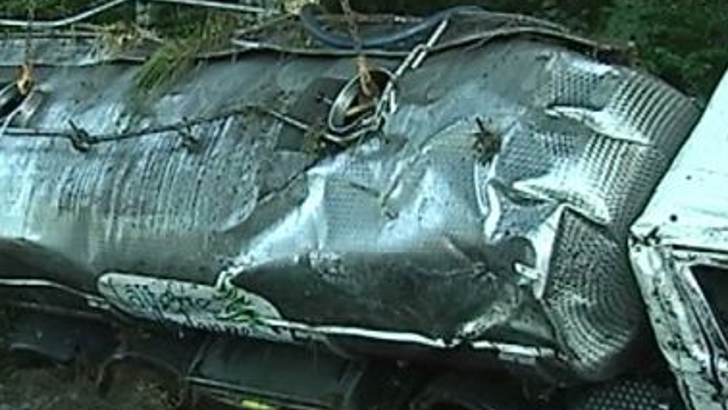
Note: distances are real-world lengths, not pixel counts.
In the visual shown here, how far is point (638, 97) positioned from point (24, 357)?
4917mm

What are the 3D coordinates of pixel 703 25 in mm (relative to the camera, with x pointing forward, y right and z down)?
(13108, 2572, -1355)

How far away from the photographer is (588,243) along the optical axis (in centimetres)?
769

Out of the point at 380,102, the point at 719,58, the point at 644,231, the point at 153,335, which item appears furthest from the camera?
the point at 719,58

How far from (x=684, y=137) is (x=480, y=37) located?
117 centimetres

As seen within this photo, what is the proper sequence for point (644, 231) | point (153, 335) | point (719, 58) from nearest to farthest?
1. point (644, 231)
2. point (153, 335)
3. point (719, 58)

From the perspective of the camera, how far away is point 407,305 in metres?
8.15

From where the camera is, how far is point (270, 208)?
8.73 meters

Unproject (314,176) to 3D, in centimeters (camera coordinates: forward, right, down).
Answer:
(859, -24, -14)

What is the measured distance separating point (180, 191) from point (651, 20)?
17.8 feet

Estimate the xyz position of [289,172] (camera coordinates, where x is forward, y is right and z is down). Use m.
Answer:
(8.74, -0.37, -0.16)

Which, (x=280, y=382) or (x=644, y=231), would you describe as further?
(x=280, y=382)

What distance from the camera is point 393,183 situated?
8253 millimetres

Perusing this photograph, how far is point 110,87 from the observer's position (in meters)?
10.4

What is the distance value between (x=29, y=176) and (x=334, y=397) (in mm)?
2493

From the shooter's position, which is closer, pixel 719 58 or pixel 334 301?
pixel 334 301

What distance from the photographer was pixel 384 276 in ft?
26.8

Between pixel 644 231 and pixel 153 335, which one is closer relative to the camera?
pixel 644 231

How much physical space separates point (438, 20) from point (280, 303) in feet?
5.58

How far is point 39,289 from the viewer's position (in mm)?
10332

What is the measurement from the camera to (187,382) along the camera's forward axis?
977cm

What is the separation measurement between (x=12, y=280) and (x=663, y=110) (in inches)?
168

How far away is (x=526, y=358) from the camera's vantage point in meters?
7.86
